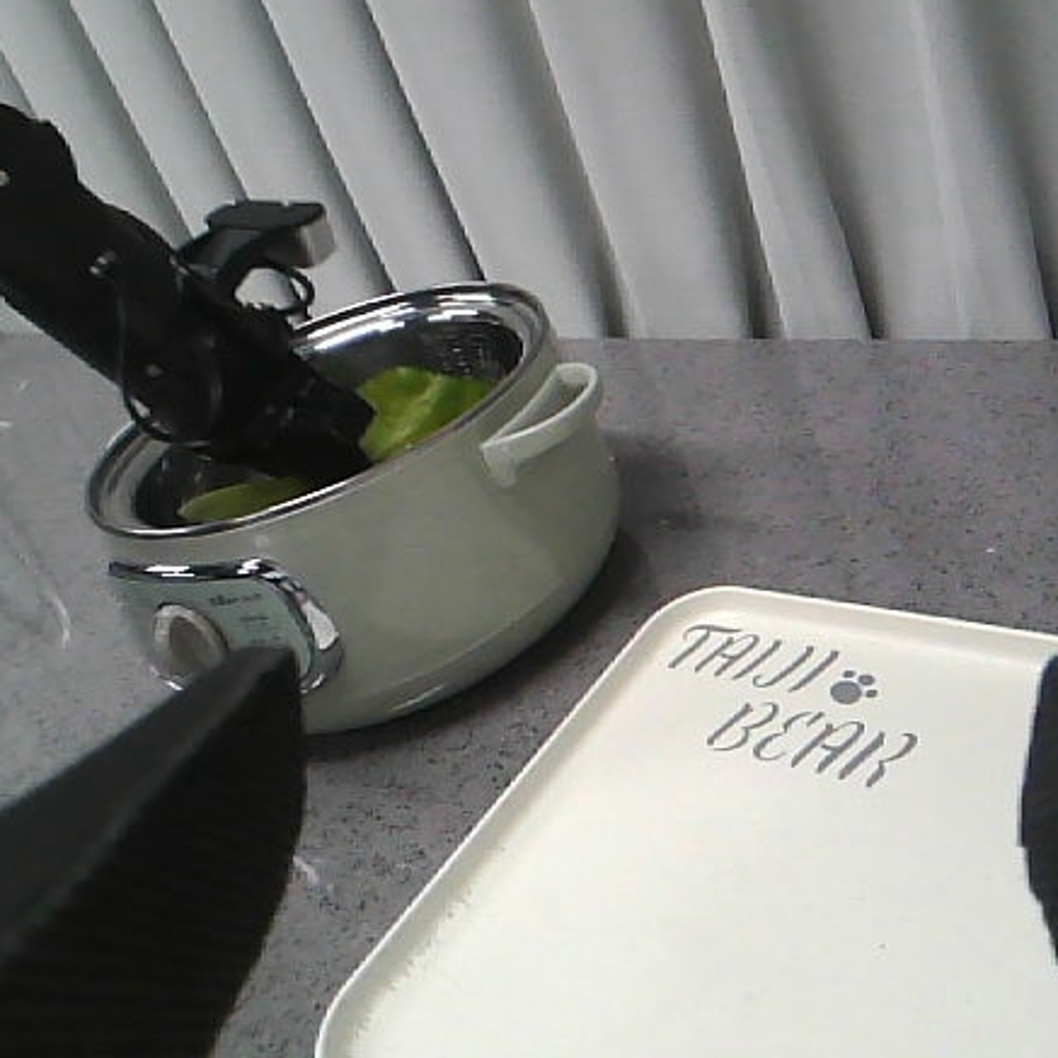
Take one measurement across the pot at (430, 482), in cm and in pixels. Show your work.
True size ~ 23.1 cm
Edges: (139, 628), (598, 398)
Size in the image = sqrt((598 - 139)**2 + (628 - 398)**2) = 513 px
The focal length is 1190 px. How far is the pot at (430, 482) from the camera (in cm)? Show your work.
Distance = focal length * true size / size in the image = 1190 * 23.1 / 513 = 53.6 cm
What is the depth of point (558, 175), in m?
0.878
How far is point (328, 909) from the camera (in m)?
0.487
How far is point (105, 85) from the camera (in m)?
1.084
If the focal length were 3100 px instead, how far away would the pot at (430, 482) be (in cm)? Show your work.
Distance = focal length * true size / size in the image = 3100 * 23.1 / 513 = 139.6 cm
